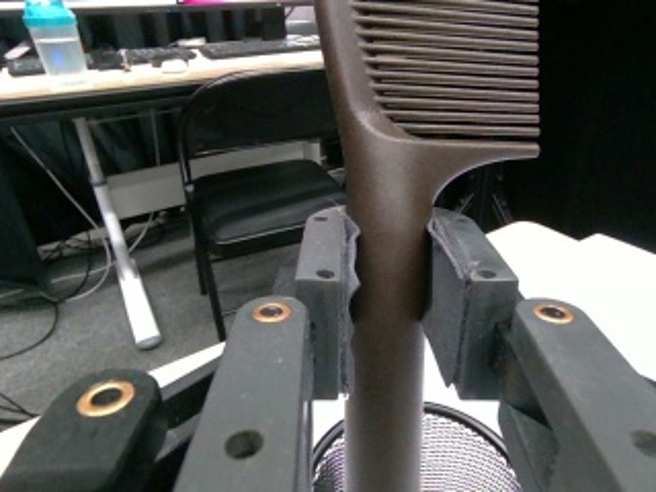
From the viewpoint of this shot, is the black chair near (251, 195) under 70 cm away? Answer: no
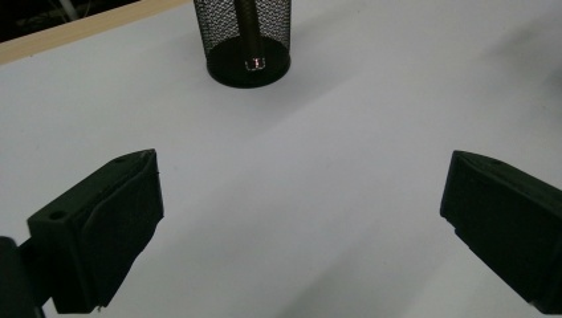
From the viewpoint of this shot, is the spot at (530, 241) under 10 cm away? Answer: yes
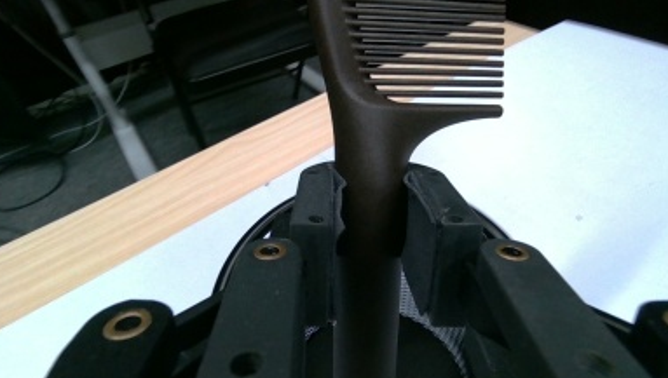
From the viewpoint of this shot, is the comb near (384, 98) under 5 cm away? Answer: no
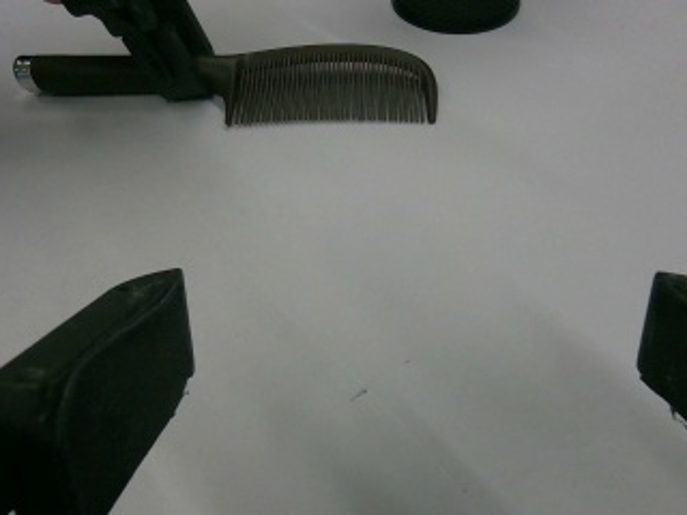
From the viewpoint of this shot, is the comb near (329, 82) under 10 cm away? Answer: no
